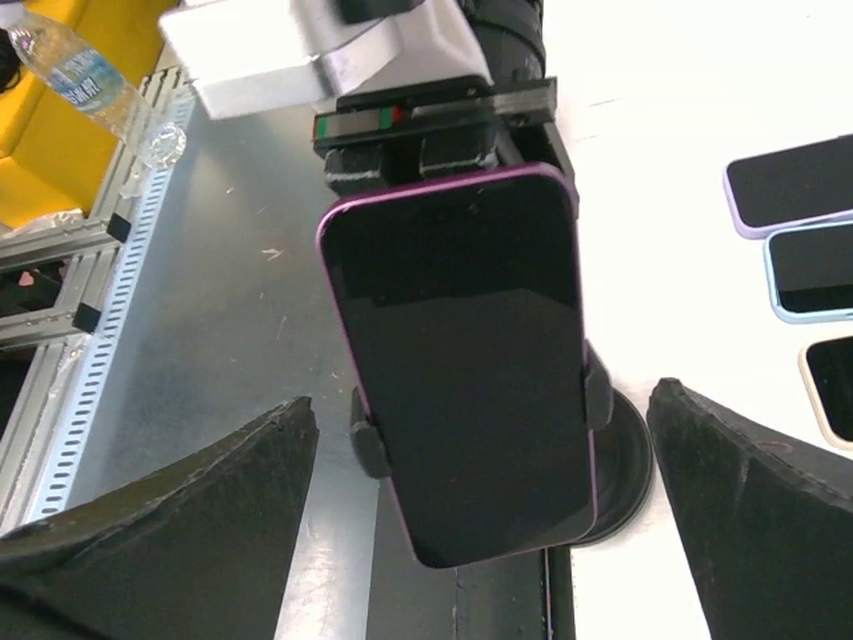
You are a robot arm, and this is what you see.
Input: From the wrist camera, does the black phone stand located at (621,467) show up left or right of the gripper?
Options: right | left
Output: right
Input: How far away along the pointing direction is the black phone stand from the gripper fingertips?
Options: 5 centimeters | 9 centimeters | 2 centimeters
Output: 9 centimeters
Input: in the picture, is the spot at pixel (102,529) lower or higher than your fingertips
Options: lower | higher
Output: lower
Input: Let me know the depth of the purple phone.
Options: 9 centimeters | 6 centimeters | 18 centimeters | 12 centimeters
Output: 18 centimeters
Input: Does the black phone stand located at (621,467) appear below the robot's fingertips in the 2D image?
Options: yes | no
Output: yes
